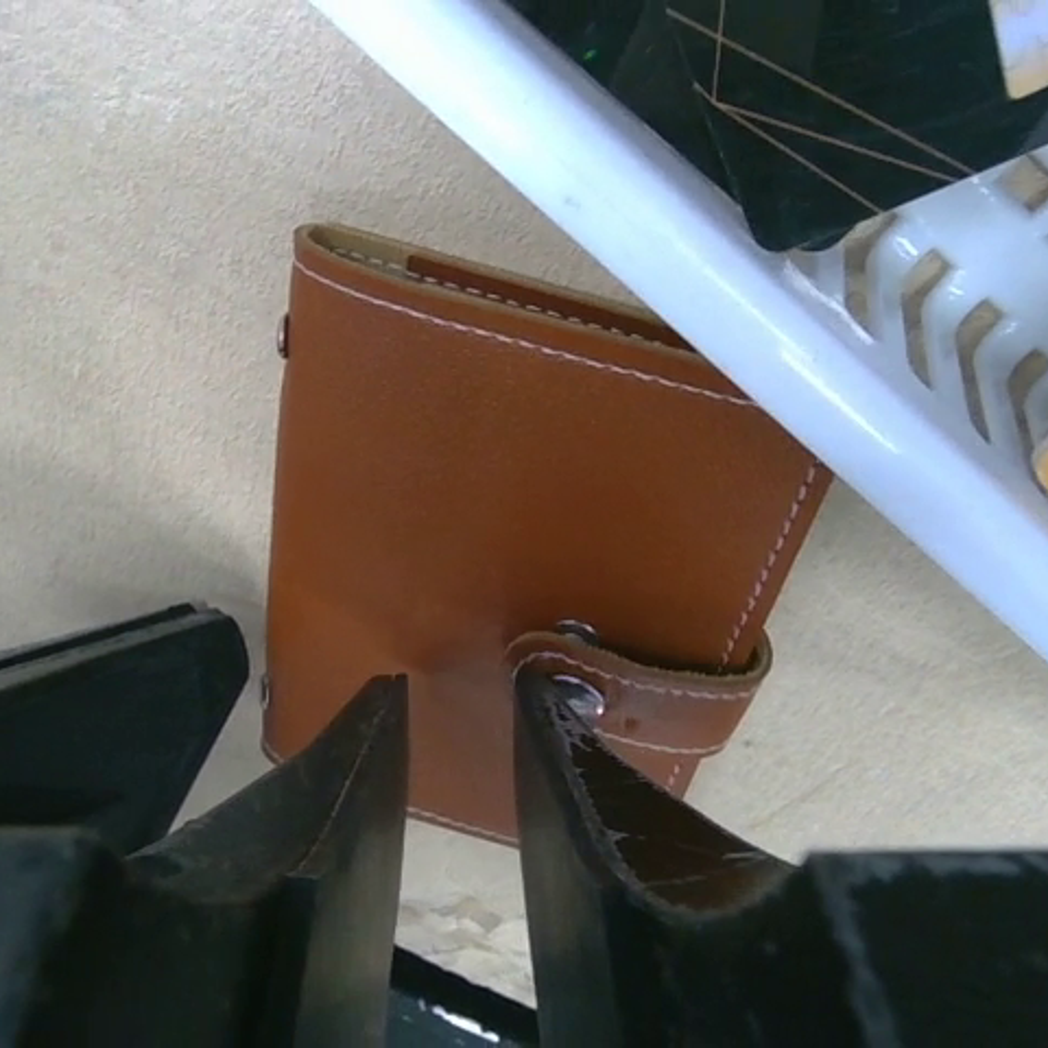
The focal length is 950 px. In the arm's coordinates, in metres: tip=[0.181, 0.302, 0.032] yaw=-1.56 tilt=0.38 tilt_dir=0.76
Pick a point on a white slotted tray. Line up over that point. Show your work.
White slotted tray: pixel (918, 383)
Spot straight below the gripper: (471, 670)
Offset right in the image: about 0.053 m
Offset up in the image: about 0.062 m
Image right, in the arm's axes = (cos(yaw), sin(yaw)) = (cos(-1.56), sin(-1.56)) = (0.011, -1.000)
Image up, in the arm's axes = (-sin(yaw), cos(yaw)) = (1.000, 0.011)
Move = offset right * image right + offset up * image up = 0.053 * (0.011, -1.000) + 0.062 * (1.000, 0.011) = (0.063, -0.052) m
Target = tip + move = (0.181, 0.302) + (0.063, -0.052) = (0.244, 0.250) m
Length of the move = sqrt(0.063^2 + (-0.052)^2) = 0.082 m
Lined up before the move (within 0.02 m)? 0.082 >= 0.02, so no
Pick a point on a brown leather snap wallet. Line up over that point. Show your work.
Brown leather snap wallet: pixel (538, 481)
Spot straight below the gripper: (471, 670)
Offset right in the image: about 0.010 m
Offset up in the image: about 0.037 m
Image right, in the arm's axes = (cos(yaw), sin(yaw)) = (cos(-1.56), sin(-1.56)) = (0.011, -1.000)
Image up, in the arm's axes = (-sin(yaw), cos(yaw)) = (1.000, 0.011)
Move = offset right * image right + offset up * image up = 0.010 * (0.011, -1.000) + 0.037 * (1.000, 0.011) = (0.037, -0.010) m
Target = tip + move = (0.181, 0.302) + (0.037, -0.010) = (0.218, 0.292) m
Length of the move = sqrt(0.037^2 + (-0.010)^2) = 0.038 m
Lined up before the move (within 0.02 m)? 0.038 >= 0.02, so no
